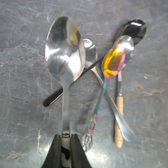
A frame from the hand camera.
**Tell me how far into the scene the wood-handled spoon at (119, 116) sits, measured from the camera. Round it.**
It's roughly 17 cm from the lens.

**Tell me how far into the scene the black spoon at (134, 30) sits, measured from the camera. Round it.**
It's roughly 18 cm from the lens.

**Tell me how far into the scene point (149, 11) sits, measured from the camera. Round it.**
It's roughly 22 cm from the lens.

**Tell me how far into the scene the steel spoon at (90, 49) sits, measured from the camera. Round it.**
It's roughly 17 cm from the lens.

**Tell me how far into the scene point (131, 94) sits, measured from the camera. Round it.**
It's roughly 19 cm from the lens.

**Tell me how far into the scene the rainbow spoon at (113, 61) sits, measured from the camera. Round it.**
It's roughly 17 cm from the lens.

